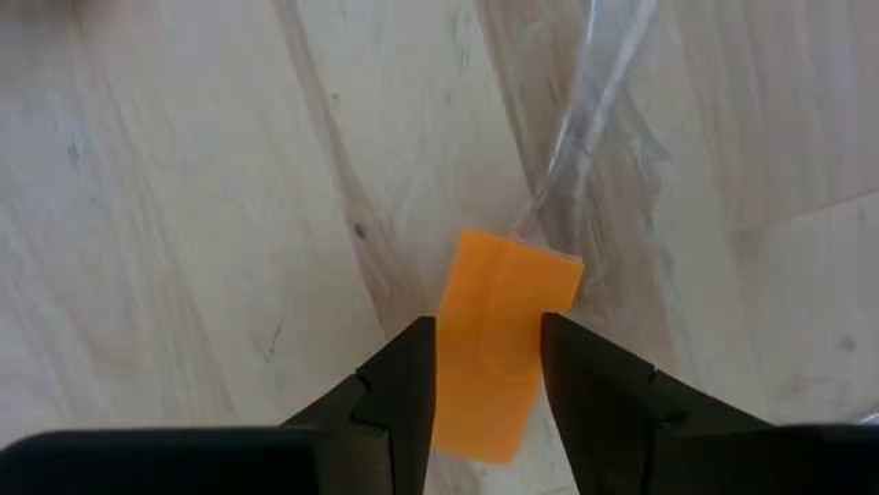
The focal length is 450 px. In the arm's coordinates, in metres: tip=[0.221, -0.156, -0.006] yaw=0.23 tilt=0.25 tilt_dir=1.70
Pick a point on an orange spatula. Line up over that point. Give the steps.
Orange spatula: pixel (501, 344)
Spot straight below the gripper: (483, 326)
Offset right in the image ≈ 0.005 m
Offset up in the image ≈ -0.005 m
Image right, in the arm's axes = (cos(yaw), sin(yaw)) = (cos(0.23), sin(0.23)) = (0.974, 0.228)
Image up, in the arm's axes = (-sin(yaw), cos(yaw)) = (-0.228, 0.974)
Move = offset right · image right + offset up · image up = 0.005 · (0.974, 0.228) + (-0.005) · (-0.228, 0.974) = (0.006, -0.004) m
Goal = tip + move = (0.221, -0.156) + (0.006, -0.004) = (0.227, -0.160) m
Length of the move = √(0.006² + (-0.004)²) = 0.007 m
Lined up before moving (within 0.02 m)? 0.007 < 0.02, so yes
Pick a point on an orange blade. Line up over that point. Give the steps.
Orange blade: pixel (508, 289)
Spot straight below the gripper: (483, 326)
Offset right in the image ≈ 0.006 m
Offset up in the image ≈ 0.009 m
Image right, in the arm's axes = (cos(yaw), sin(yaw)) = (cos(0.23), sin(0.23)) = (0.974, 0.228)
Image up, in the arm's axes = (-sin(yaw), cos(yaw)) = (-0.228, 0.974)
Move = offset right · image right + offset up · image up = 0.006 · (0.974, 0.228) + 0.009 · (-0.228, 0.974) = (0.004, 0.010) m
Goal = tip + move = (0.221, -0.156) + (0.004, 0.010) = (0.225, -0.146) m
Length of the move = √(0.004² + 0.010²) = 0.011 m
Lined up before moving (within 0.02 m)? 0.011 < 0.02, so yes
